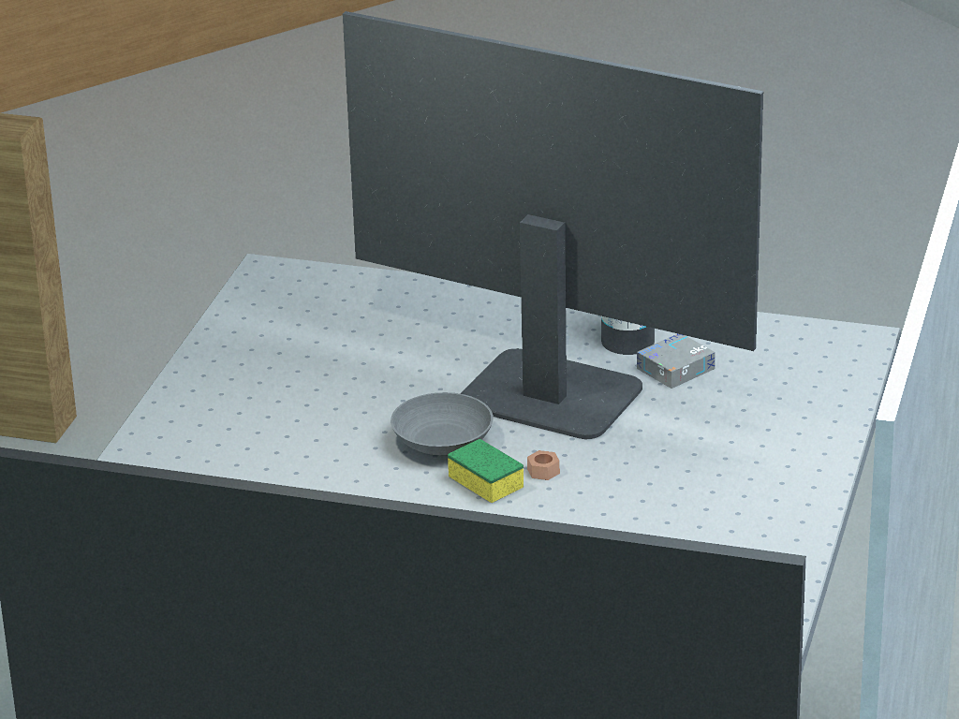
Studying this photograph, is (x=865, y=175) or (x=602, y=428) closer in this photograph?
(x=602, y=428)

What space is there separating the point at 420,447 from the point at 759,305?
225.8cm

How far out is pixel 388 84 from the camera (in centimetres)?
378.1

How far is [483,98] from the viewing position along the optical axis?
146.36 inches

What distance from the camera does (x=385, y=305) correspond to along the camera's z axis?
413.6 centimetres

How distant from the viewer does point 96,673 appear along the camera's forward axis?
3.579m

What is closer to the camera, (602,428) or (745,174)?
(745,174)

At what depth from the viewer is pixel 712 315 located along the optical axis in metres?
3.708

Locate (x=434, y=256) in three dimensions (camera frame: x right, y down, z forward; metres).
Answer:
(-0.063, -0.141, 3.882)

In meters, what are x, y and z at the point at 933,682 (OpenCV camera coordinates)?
(0.652, 0.465, 4.047)

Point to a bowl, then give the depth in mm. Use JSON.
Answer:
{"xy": [441, 422], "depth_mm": 3841}

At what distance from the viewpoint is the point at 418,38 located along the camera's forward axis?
3722 millimetres

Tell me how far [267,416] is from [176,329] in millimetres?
2020

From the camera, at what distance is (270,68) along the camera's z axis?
6.972 meters

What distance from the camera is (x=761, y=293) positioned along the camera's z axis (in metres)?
5.932

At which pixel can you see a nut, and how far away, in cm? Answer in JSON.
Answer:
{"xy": [543, 465], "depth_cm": 371.3}

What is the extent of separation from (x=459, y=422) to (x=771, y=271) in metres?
2.290

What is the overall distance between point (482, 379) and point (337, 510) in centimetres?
62.8
